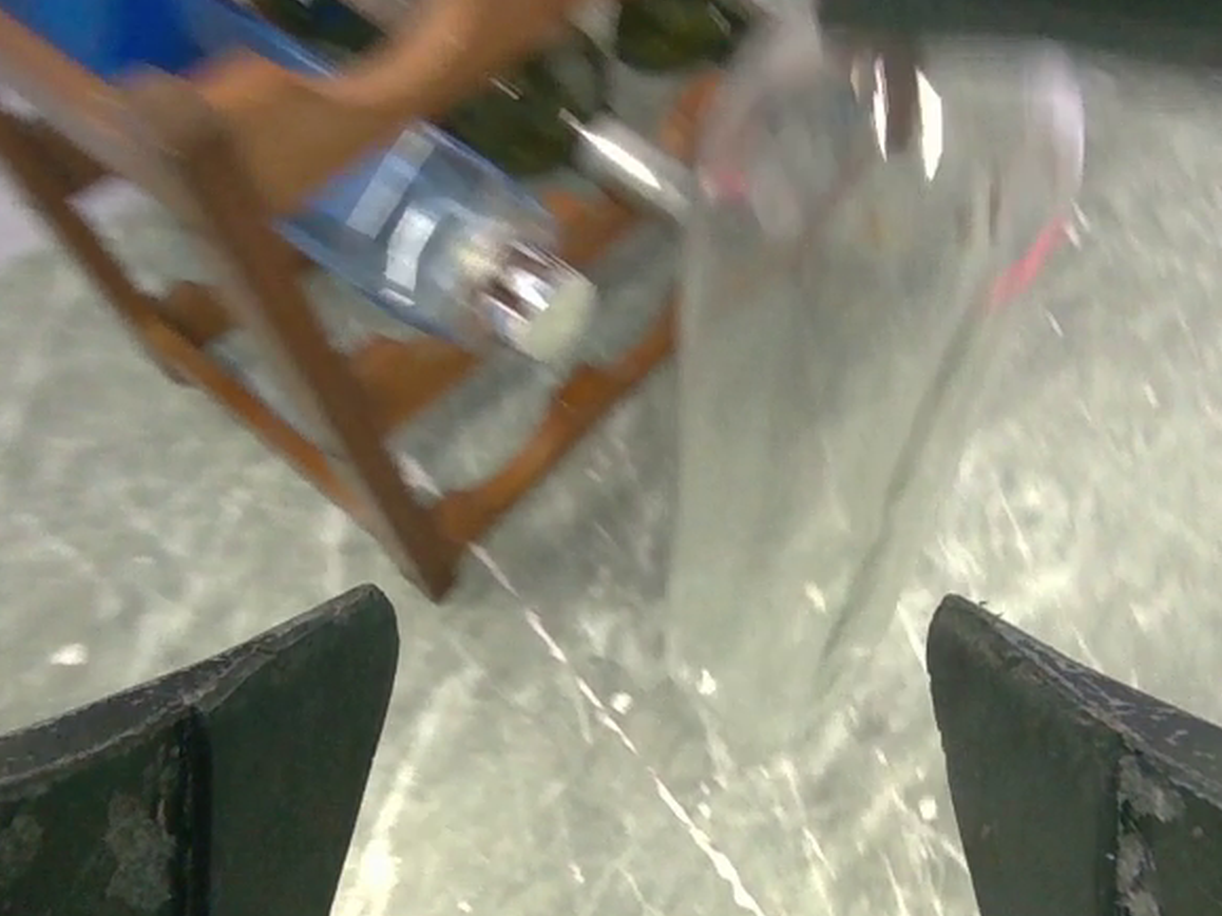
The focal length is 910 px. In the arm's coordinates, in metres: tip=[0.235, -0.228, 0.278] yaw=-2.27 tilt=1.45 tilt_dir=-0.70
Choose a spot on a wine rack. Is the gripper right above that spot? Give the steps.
Wine rack: at (235, 131)
Spot straight below the gripper: (667, 886)
Offset right in the image ≈ -0.109 m
Offset up in the image ≈ 0.132 m
Image right, in the arm's axes = (cos(yaw), sin(yaw)) = (cos(-2.27), sin(-2.27)) = (-0.644, -0.765)
Image up, in the arm's axes = (-sin(yaw), cos(yaw)) = (0.765, -0.644)
Move = offset right × image right + offset up × image up = -0.109 × (-0.644, -0.765) + 0.132 × (0.765, -0.644) = (0.171, -0.002) m
Target = tip + move = (0.235, -0.228) + (0.171, -0.002) = (0.406, -0.230) m
Length of the move = √(0.171² + (-0.002)²) = 0.171 m
Lined up (within 0.02 m)? 0.171 ≥ 0.02, so no
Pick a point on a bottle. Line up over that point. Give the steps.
Bottle: at (427, 231)
Spot straight below the gripper: (667, 886)
Offset right in the image ≈ -0.082 m
Offset up in the image ≈ 0.167 m
Image right, in the arm's axes = (cos(yaw), sin(yaw)) = (cos(-2.27), sin(-2.27)) = (-0.644, -0.765)
Image up, in the arm's axes = (-sin(yaw), cos(yaw)) = (0.765, -0.644)
Move = offset right × image right + offset up × image up = -0.082 × (-0.644, -0.765) + 0.167 × (0.765, -0.644) = (0.181, -0.045) m
Target = tip + move = (0.235, -0.228) + (0.181, -0.045) = (0.416, -0.273) m
Length of the move = √(0.181² + (-0.045)²) = 0.187 m
Already lined up (within 0.02 m)? 0.187 ≥ 0.02, so no
